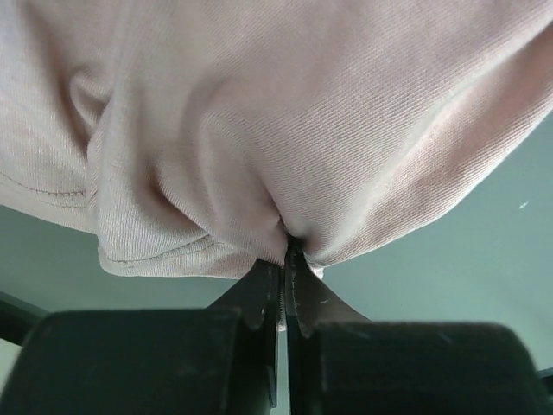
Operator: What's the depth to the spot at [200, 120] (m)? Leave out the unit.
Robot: 0.114
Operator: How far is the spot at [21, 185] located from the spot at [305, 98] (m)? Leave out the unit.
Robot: 0.123
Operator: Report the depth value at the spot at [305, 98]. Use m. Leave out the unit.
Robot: 0.100
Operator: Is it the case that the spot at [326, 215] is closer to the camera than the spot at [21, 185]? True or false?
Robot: true
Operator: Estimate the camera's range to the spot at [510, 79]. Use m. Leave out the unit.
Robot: 0.103
